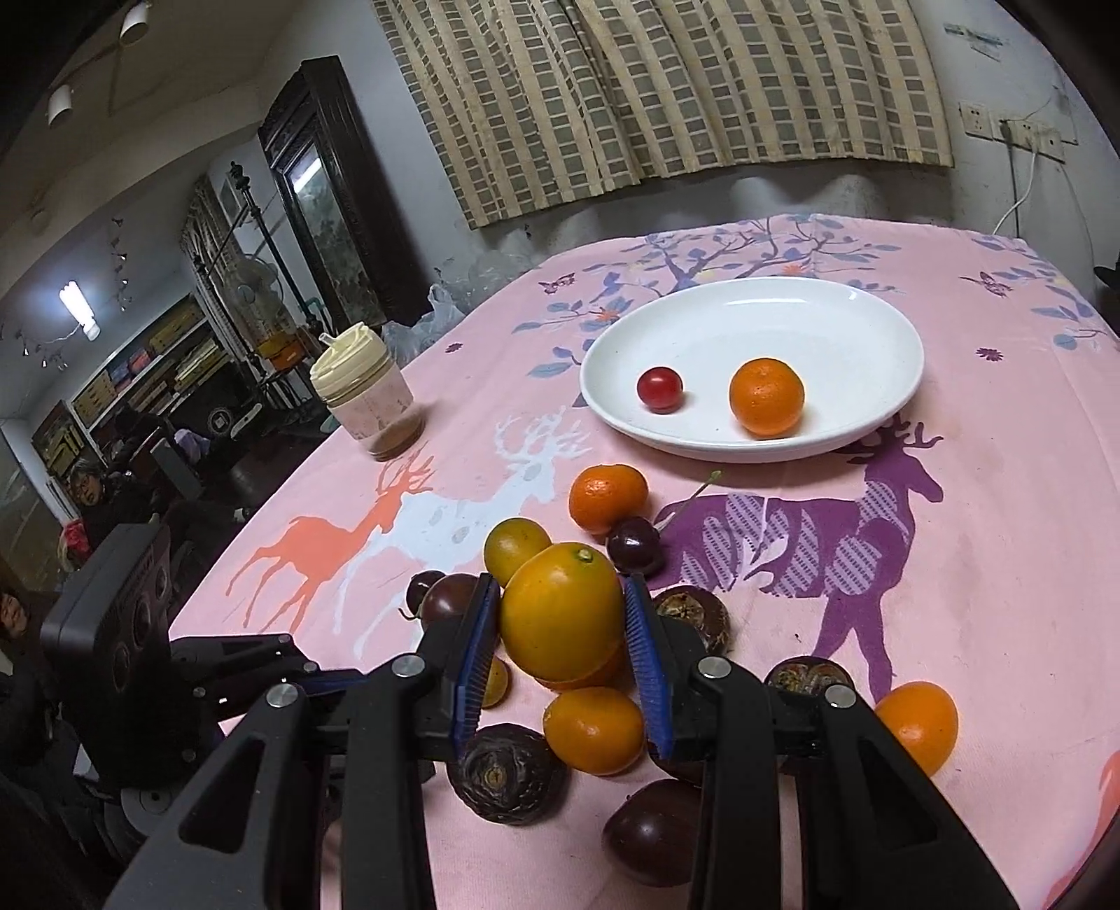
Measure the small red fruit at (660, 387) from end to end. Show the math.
Actual size: about 3.1 cm
Edges: (660, 367), (660, 412)
Apparent size = 412 - 367 = 45 px
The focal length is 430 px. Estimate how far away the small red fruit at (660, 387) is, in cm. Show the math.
Depth = focal length * actual size / apparent size = 430 * 3.1 / 45 = 29.6 cm
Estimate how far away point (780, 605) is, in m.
0.168
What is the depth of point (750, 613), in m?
0.171
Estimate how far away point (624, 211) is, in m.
1.053
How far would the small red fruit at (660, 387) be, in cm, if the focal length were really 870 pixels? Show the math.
Depth = focal length * actual size / apparent size = 870 * 3.1 / 45 = 59.9 cm
